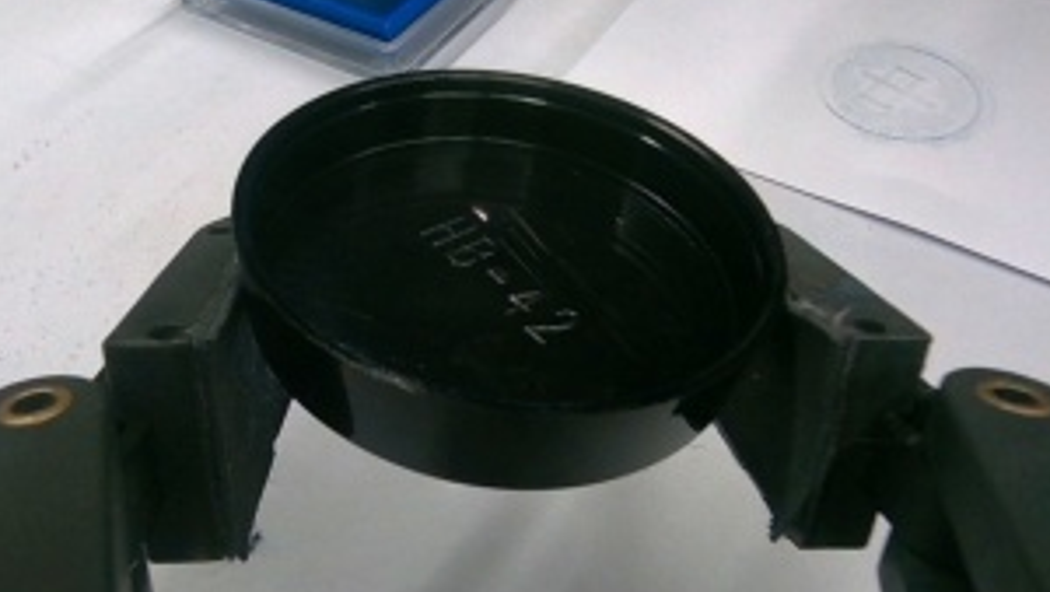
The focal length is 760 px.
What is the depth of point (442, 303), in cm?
9.7
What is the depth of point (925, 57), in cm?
20.2
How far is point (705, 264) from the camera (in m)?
0.099
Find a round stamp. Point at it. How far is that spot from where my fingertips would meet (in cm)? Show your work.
Where the fingertips would meet: at (482, 283), depth ≈ 10.8 cm
Round stamp: at (897, 92), depth ≈ 19.5 cm
Ahead = object depth - fingertip depth = 19.5 - 10.8 = 8.7 cm
Right of the fingertips ≈ 11.1 cm
Down from the fingertips ≈ -5.3 cm
Distance = √(ahead² + right² + down²) = √(8.7² + 11.1² + (-5.3)²) = 15.1 cm
